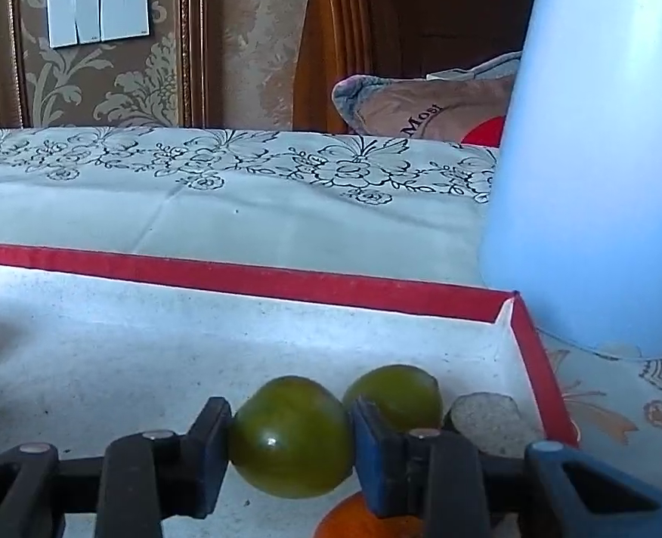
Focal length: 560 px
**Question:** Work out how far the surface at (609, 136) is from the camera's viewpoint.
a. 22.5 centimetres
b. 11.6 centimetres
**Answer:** a

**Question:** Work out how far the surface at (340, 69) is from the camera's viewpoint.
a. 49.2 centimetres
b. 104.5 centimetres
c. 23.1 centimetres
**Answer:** b

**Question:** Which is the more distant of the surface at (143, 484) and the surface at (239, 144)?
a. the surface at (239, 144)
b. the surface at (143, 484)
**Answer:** a

